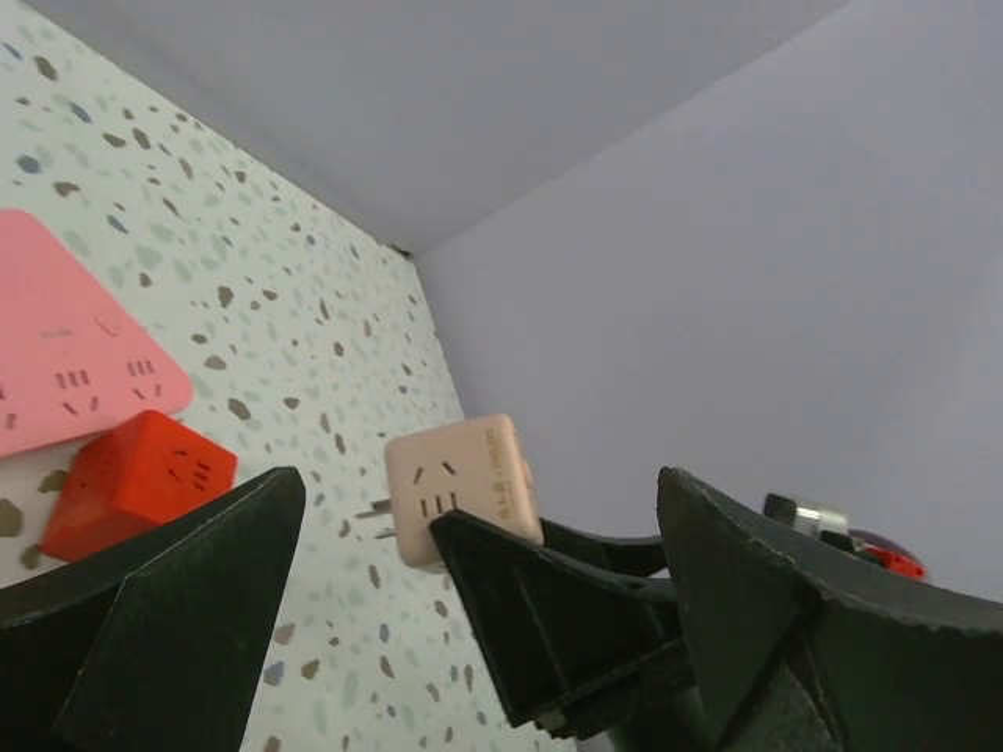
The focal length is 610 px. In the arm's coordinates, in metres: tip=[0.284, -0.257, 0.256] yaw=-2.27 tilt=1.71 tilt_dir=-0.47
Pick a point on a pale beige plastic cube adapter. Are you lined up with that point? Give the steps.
Pale beige plastic cube adapter: pixel (467, 466)
Going straight down, the gripper lands: left of the picture
Gap right in the picture ≈ 0.054 m
Gap up in the picture ≈ 0.086 m
Picture right, in the arm's axes = (cos(yaw), sin(yaw)) = (cos(-2.27), sin(-2.27)) = (-0.644, -0.765)
Picture up, in the arm's axes = (-sin(yaw), cos(yaw)) = (0.765, -0.644)
Move = gap right * picture right + gap up * picture up = 0.054 * (-0.644, -0.765) + 0.086 * (0.765, -0.644) = (0.031, -0.097) m
New position = tip + move = (0.284, -0.257) + (0.031, -0.097) = (0.315, -0.354) m
Length of the move = sqrt(0.031^2 + (-0.097)^2) = 0.102 m
Lined up (within 0.02 m)? 0.102 >= 0.02, so no
